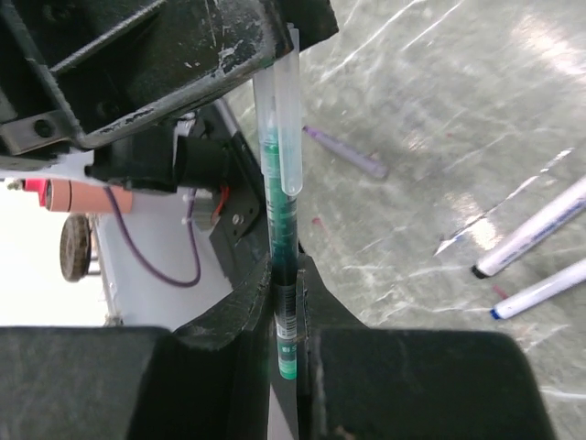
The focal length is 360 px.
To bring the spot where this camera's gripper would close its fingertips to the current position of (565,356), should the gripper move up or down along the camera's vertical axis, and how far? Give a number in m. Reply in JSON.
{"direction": "down", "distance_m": 0.060}

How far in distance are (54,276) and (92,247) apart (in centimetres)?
65.2

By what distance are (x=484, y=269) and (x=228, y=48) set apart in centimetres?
20.8

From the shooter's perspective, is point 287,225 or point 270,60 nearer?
point 270,60

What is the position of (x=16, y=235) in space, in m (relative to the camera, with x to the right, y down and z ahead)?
(-1.586, 0.095, 1.994)

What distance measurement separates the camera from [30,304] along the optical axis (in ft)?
6.350

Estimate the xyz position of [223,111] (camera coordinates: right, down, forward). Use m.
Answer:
(-0.099, -0.139, 0.468)

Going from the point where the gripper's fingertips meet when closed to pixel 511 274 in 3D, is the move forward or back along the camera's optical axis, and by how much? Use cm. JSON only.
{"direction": "forward", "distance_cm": 7.5}

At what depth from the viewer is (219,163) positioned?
0.425 m

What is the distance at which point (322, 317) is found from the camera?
81 millimetres

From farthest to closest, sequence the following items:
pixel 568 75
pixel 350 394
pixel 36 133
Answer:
pixel 568 75 > pixel 36 133 > pixel 350 394

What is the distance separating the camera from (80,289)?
2.101 m

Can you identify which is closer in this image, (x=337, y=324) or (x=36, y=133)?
(x=337, y=324)

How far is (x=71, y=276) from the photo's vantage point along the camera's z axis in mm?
1613

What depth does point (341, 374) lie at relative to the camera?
0.101 ft

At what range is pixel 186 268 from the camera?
527 millimetres

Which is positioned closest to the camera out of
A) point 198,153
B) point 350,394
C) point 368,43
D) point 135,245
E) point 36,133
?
point 350,394

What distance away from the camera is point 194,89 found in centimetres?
9.2

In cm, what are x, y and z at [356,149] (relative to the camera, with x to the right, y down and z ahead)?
(4.9, -5.9, 31.3)

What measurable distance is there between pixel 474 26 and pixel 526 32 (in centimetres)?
3.5

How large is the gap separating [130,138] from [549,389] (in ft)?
1.258

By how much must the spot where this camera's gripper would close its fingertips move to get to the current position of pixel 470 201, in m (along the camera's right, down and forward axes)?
(0.121, -0.030, 0.094)

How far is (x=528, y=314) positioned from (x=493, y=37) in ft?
0.587

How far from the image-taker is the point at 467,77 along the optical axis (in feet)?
0.809

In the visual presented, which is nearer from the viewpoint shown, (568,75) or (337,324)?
(337,324)

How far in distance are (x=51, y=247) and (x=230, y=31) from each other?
246.5 centimetres

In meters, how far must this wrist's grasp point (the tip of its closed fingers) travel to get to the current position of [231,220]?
0.295
